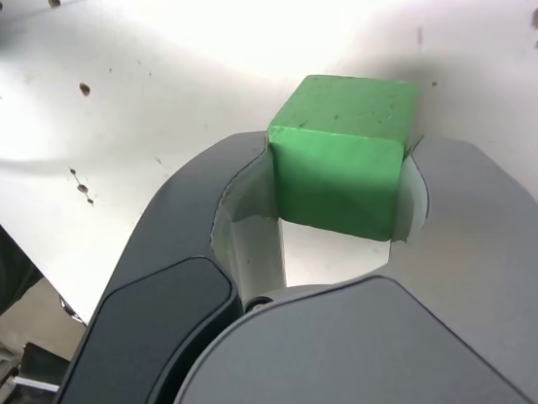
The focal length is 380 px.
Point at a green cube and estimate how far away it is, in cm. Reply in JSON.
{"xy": [341, 156], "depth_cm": 10.7}
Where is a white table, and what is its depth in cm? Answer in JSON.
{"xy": [257, 24], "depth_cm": 24.7}
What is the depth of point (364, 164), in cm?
10.5
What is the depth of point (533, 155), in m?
0.255
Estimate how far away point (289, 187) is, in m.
0.118
